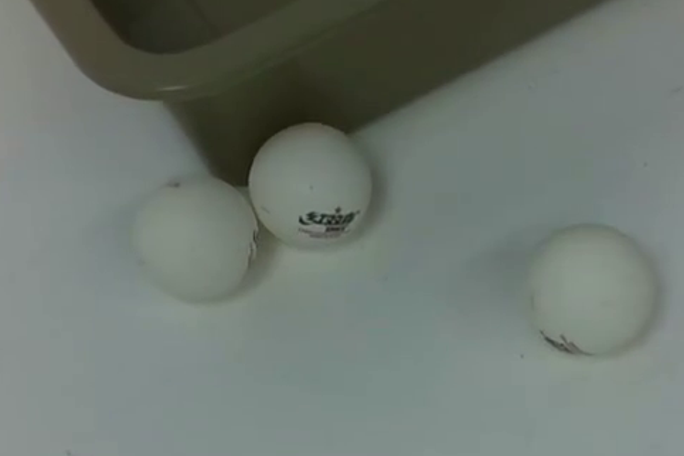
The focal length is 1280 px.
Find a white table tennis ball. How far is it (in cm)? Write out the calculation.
Pixel: (592, 288)
Endpoints: (592, 225), (592, 354)
Span in pixels = 354 - 225 = 129 px
Actual span ~ 3.8 cm
Distance = focal length * actual span / span in pixels = 1280 * 3.8 / 129 = 37.7 cm
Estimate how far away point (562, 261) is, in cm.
37.4
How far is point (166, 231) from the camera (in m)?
0.391
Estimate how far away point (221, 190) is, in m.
0.397
